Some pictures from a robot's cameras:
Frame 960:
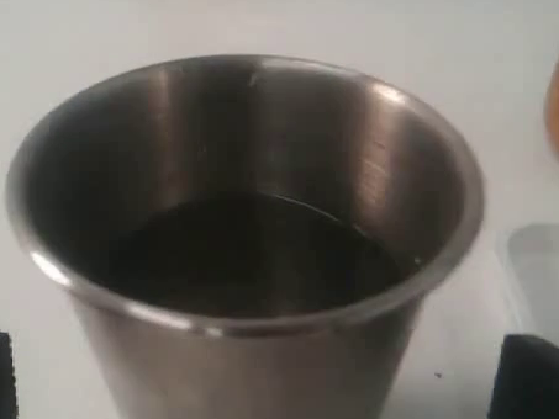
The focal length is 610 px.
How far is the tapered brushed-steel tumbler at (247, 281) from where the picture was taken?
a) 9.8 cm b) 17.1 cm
b)
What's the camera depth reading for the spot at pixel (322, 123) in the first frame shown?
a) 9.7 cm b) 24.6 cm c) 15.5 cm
c)
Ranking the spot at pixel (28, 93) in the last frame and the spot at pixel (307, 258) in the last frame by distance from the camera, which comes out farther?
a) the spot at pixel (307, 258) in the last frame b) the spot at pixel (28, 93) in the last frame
b)
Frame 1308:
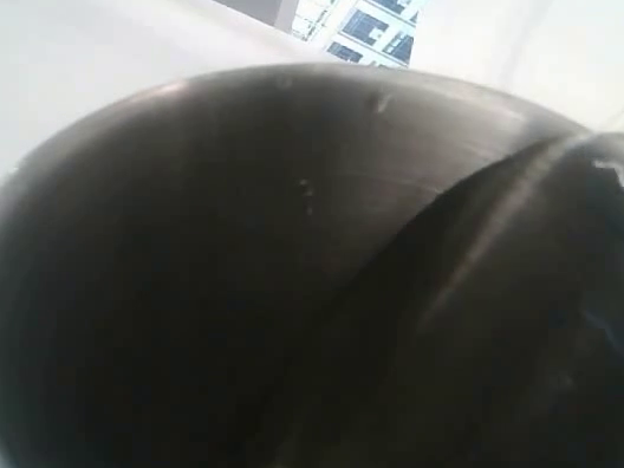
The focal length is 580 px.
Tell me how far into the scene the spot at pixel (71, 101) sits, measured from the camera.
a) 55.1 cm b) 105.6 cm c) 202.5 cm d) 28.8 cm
a)
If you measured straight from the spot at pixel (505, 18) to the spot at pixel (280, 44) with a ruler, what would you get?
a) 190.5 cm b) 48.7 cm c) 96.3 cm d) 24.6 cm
d)
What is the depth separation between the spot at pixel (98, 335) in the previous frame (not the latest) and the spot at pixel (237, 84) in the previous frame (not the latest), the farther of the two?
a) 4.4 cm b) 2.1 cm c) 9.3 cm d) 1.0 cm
a)
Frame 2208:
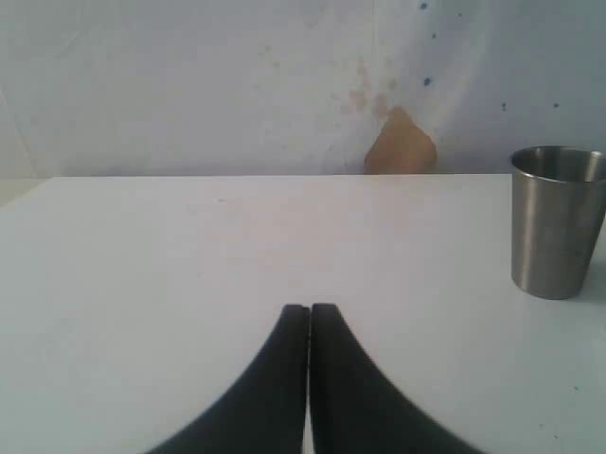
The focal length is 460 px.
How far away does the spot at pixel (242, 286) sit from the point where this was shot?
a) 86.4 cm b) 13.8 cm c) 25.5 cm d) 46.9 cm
d)
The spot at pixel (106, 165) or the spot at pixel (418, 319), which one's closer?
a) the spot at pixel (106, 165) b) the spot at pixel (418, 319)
b)
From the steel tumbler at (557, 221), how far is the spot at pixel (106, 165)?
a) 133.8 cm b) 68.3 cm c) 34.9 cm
b)
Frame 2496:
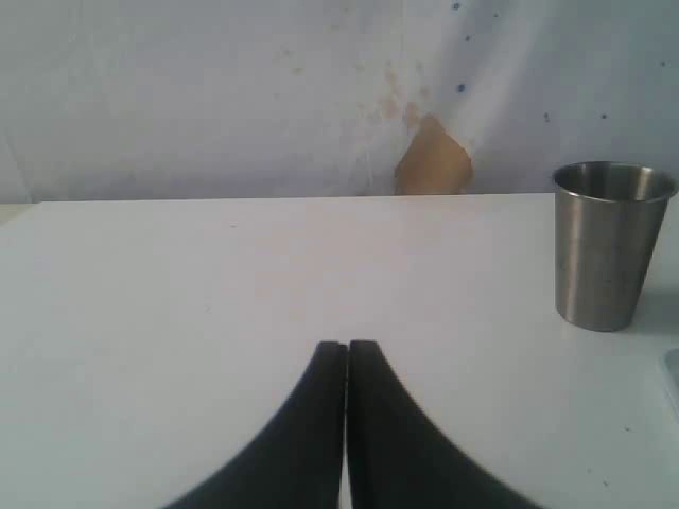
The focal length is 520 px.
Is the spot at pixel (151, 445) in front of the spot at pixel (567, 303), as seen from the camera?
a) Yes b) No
a)
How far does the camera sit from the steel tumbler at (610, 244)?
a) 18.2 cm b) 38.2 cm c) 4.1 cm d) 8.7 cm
b)
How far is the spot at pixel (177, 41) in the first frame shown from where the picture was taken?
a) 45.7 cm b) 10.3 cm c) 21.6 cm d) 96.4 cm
a)
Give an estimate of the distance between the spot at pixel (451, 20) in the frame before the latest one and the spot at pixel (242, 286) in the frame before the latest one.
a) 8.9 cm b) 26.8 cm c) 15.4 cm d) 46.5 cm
d)
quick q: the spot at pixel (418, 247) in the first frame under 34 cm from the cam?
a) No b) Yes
b)
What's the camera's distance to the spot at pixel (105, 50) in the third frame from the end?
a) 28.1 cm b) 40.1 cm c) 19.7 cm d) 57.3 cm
d)
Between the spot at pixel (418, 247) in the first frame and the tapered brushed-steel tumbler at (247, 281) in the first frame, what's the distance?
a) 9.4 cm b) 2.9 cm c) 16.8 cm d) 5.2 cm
d)
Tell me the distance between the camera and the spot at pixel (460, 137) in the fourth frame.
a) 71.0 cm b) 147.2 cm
a)
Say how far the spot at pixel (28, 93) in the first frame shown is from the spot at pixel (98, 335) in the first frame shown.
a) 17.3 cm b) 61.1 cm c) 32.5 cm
c)
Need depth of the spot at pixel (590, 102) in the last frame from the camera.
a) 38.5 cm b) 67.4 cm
b)
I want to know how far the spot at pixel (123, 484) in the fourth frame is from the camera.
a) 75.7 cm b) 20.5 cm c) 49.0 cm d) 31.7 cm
d)
